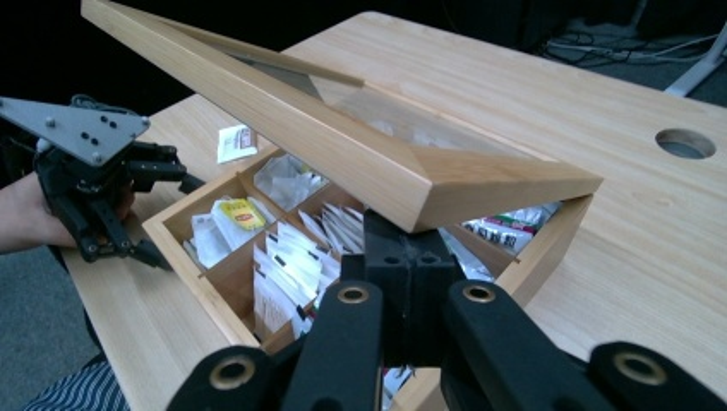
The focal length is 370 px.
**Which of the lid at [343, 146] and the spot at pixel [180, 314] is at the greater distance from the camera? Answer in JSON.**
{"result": "spot at pixel [180, 314]"}

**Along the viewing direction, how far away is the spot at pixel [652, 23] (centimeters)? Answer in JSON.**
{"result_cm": 177.4}

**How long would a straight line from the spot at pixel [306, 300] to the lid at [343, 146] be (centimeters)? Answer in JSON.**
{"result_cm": 15.3}

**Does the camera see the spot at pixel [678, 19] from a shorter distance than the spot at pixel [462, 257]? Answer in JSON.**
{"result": false}

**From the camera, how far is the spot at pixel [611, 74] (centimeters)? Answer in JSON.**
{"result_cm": 162.4}

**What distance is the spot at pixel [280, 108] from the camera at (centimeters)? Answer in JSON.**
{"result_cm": 11.5}

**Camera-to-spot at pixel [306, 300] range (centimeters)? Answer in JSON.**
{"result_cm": 22.5}

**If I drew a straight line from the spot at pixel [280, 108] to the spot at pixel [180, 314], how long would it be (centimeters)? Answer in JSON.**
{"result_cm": 25.5}

